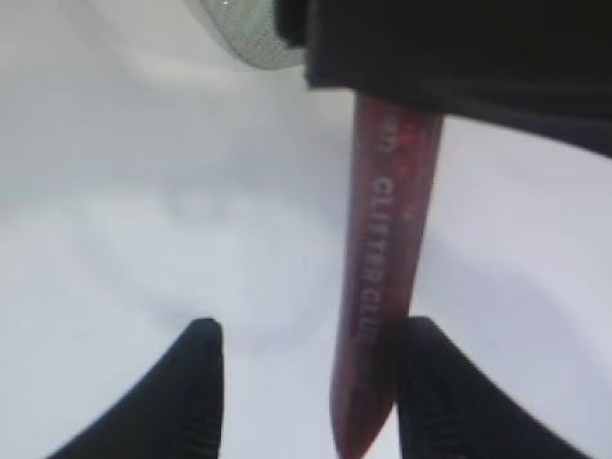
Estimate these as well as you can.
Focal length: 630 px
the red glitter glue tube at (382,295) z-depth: 116 mm
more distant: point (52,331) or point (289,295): point (289,295)
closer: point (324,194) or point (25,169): point (25,169)
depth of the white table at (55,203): 349 mm
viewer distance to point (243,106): 434 mm
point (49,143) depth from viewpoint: 360 mm
